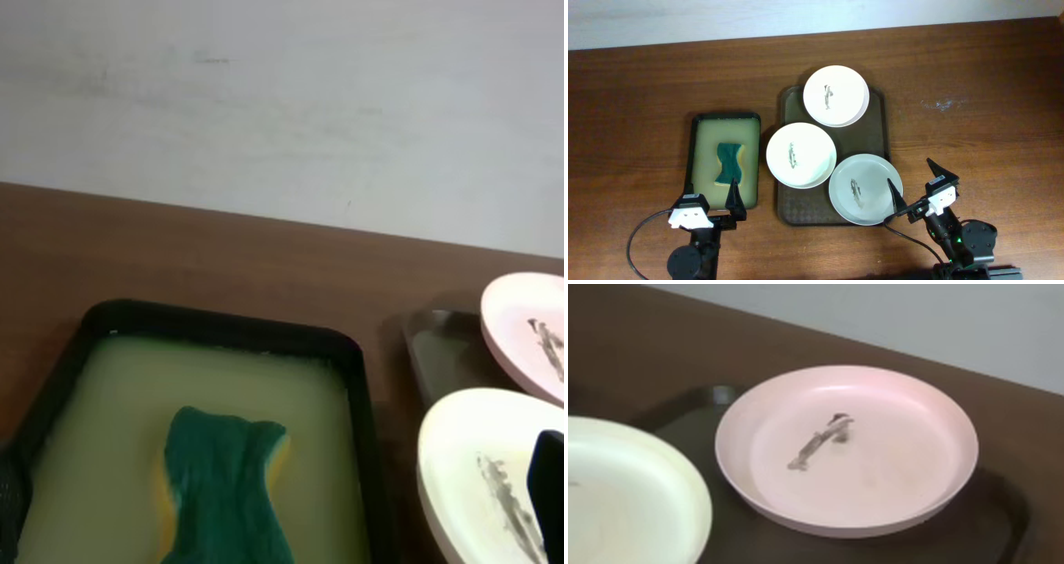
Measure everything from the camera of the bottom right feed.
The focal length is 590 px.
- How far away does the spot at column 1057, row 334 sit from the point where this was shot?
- 56 cm
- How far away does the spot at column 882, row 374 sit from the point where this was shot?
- 52 cm
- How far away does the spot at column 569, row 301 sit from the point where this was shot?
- 73 cm
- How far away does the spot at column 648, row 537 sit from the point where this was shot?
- 36 cm
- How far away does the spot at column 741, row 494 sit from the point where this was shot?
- 39 cm
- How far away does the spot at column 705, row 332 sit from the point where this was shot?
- 67 cm
